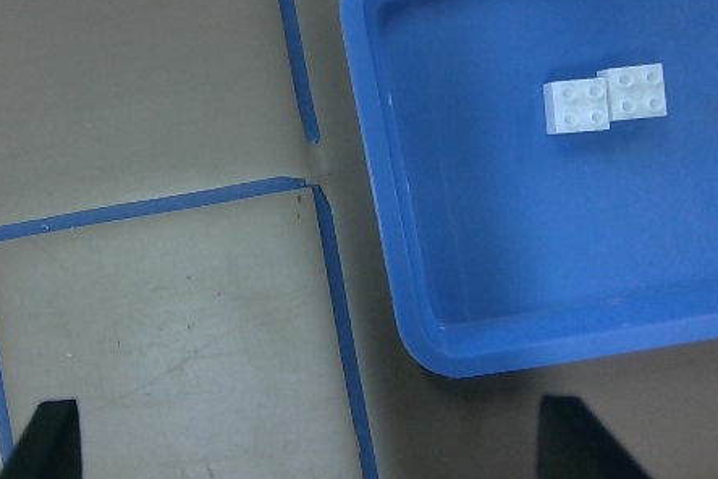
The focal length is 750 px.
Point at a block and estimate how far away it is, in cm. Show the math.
Pixel: (576, 102)
Edges: (574, 79), (578, 131)
Span in the image = sqrt((578 - 574)^2 + (131 - 79)^2) = 52 px
Physical span ≈ 3.2 cm
Distance = focal length * physical span / span in the image = 750 * 3.2 / 52 = 46.2 cm
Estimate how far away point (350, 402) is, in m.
0.494
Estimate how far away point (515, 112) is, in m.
0.484
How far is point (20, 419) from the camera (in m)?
0.514
